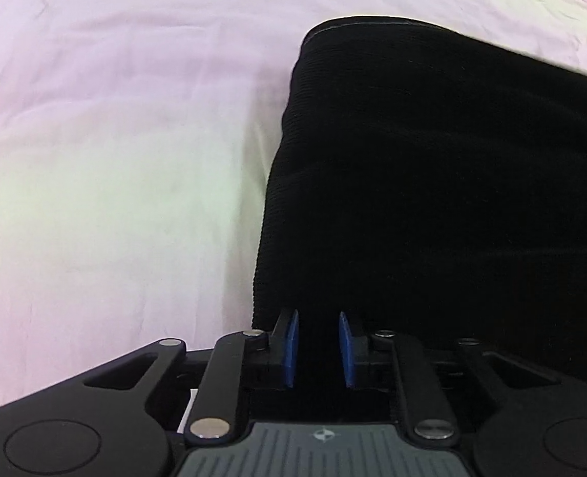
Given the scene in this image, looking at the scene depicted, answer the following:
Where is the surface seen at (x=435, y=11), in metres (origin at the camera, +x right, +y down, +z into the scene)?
(0.162, -0.266, 0.363)

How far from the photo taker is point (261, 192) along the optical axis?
0.234m

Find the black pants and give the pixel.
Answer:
(475, 192)

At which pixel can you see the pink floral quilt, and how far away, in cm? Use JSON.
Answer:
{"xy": [116, 89], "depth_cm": 25.2}

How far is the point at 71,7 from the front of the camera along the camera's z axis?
0.942ft

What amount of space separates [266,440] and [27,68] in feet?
1.150

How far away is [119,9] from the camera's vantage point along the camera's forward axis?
0.290 metres

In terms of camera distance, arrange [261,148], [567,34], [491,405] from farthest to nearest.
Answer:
1. [567,34]
2. [261,148]
3. [491,405]

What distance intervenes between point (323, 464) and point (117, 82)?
0.292 m

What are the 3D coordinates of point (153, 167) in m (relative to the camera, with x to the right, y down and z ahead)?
(-0.091, -0.045, 0.230)

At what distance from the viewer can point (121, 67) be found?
10.27 inches

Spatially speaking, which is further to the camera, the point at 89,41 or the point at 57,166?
the point at 89,41

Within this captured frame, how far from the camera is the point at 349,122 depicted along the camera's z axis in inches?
7.34

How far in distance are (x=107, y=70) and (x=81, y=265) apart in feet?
0.537

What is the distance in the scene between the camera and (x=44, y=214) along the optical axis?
0.205 metres

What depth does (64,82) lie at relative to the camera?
0.248m

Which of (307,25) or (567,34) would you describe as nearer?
(307,25)

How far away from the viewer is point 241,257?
0.215 meters

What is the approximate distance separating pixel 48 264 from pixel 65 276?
0.015 m
